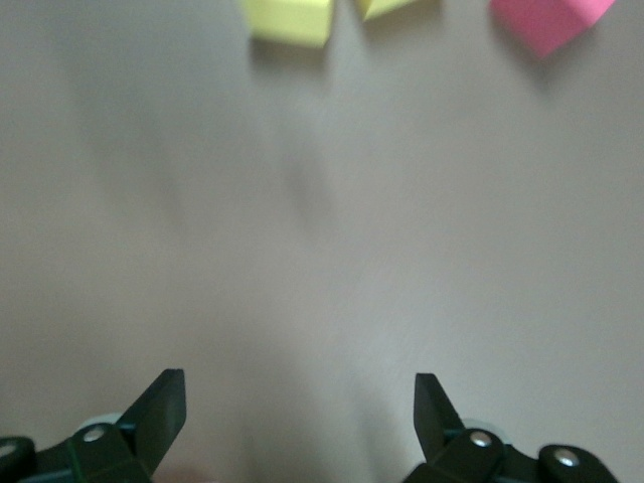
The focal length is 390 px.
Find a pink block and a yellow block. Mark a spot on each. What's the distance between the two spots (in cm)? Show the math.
Pink block: at (544, 24), depth ≈ 27.1 cm
Yellow block: at (300, 22), depth ≈ 26.5 cm
Gap in the image plane ≈ 17.1 cm
Depth gap = 27.1 - 26.5 = 0.6 cm
Distance = √(gap in the image plane² + depth gap²) = √(17.1² + 0.6²) = 17.1 cm
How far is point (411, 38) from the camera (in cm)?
29.8
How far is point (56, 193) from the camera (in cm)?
29.5
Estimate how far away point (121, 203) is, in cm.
29.8
